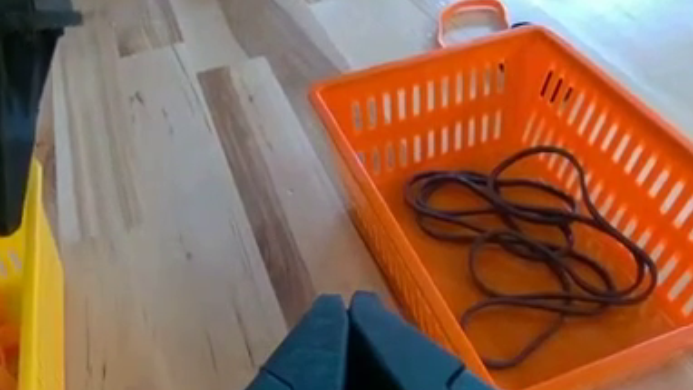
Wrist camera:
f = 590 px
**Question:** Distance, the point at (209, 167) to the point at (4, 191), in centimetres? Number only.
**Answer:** 12.3

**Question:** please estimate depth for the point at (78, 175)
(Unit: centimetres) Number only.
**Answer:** 29.7

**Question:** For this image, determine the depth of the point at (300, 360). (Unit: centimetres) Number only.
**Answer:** 7.4

